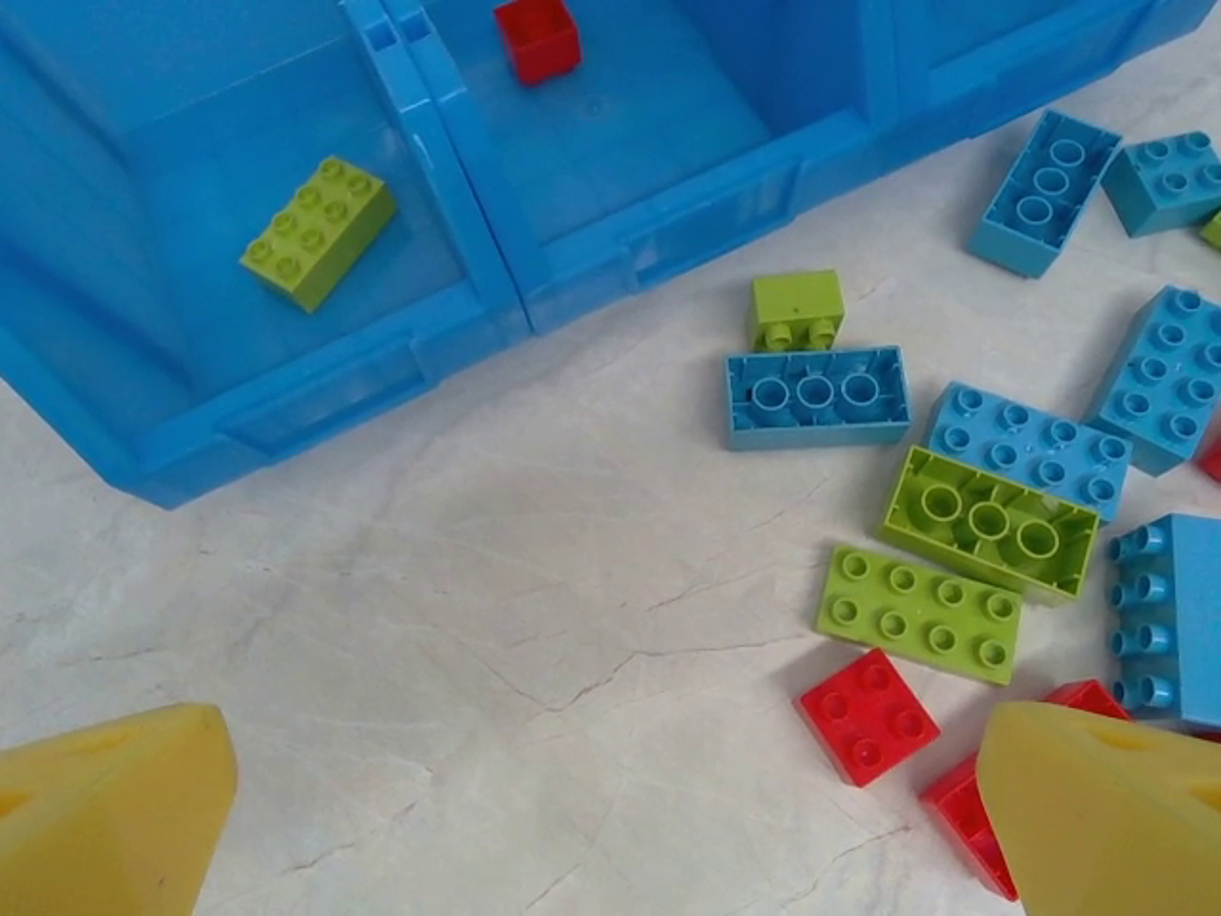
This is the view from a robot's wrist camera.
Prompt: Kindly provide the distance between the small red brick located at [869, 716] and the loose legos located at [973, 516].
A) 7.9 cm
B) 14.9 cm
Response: A

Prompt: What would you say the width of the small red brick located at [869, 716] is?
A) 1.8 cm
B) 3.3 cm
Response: B

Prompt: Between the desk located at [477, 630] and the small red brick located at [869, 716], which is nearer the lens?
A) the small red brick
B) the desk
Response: A

